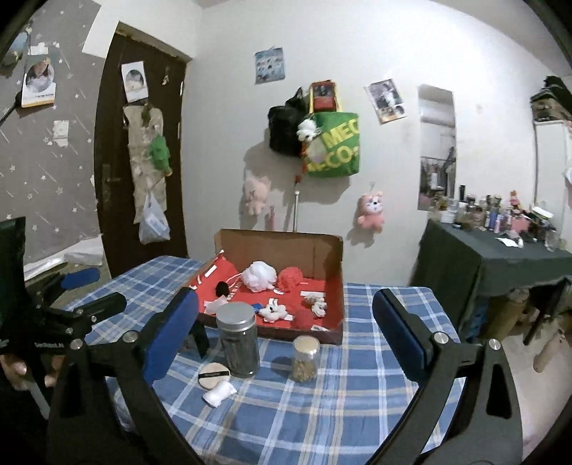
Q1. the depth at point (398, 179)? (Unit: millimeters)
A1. Depth: 1256mm.

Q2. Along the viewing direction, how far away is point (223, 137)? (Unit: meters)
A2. Close to 1.454m.

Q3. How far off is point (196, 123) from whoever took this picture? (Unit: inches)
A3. Estimated at 58.0in.

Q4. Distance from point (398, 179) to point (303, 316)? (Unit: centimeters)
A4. Close to 119.0cm.

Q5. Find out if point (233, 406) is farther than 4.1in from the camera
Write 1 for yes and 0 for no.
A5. 1

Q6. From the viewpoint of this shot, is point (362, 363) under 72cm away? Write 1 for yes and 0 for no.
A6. 1

